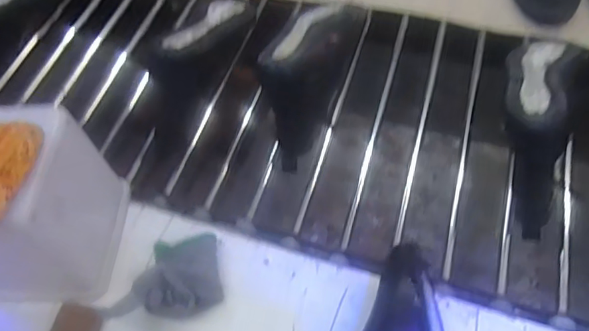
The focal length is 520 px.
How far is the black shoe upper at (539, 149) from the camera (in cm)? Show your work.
Edges: (563, 43), (523, 238)
True span ≈ 22.8 cm
Span in the image = √((563 − 523)² + (238 − 43)²) = 199 px
Distance from the camera = focal length × true span ÷ span in the image = 520 × 22.8 ÷ 199 = 59.6 cm
